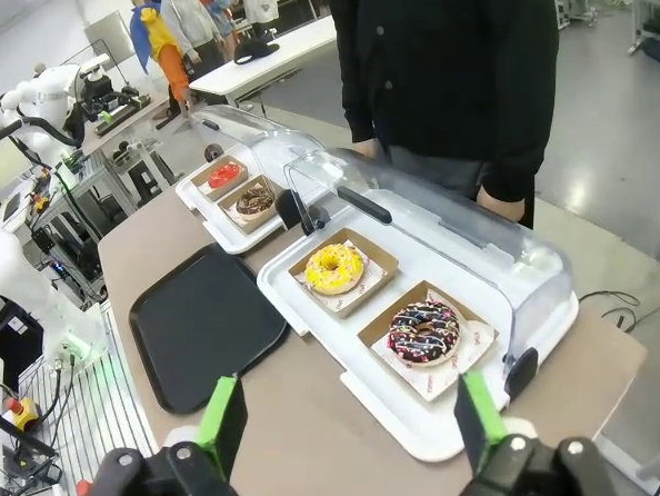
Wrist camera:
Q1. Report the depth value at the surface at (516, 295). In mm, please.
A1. 334 millimetres.

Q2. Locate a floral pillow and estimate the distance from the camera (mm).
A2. Can't see any floral pillow.

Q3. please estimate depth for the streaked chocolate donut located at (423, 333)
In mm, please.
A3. 469 millimetres.

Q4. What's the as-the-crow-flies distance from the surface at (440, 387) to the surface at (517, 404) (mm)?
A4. 91 millimetres.

